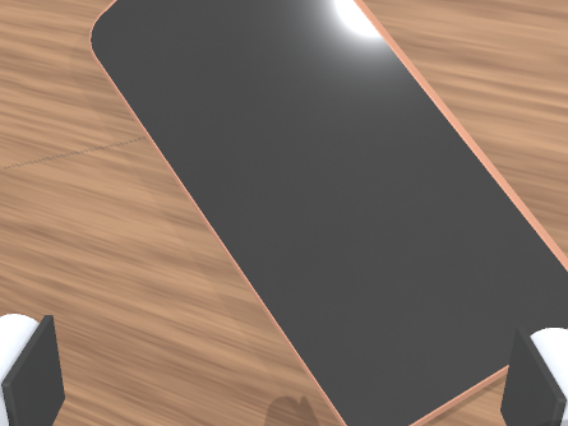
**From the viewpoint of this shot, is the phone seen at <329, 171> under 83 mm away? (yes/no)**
no

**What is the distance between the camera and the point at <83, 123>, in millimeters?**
211 mm

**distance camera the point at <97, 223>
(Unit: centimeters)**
21 cm

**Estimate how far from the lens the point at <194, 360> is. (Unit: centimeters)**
20 cm

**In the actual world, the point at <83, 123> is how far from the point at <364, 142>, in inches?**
4 in

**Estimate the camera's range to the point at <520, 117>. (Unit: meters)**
0.17 m

